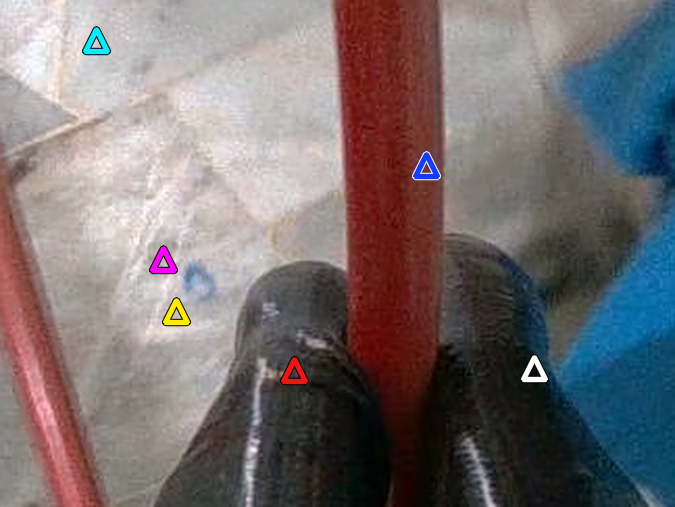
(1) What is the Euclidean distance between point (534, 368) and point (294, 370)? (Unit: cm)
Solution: about 2.0 cm
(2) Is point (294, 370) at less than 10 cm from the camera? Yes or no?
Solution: yes
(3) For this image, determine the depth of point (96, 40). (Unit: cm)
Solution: about 73.9 cm
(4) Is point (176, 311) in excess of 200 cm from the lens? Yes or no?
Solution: no
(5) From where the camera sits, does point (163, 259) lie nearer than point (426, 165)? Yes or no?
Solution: no
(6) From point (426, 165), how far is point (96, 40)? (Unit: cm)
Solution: about 73.0 cm
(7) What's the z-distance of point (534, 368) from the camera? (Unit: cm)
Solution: about 7.1 cm
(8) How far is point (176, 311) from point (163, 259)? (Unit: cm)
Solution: about 4.6 cm
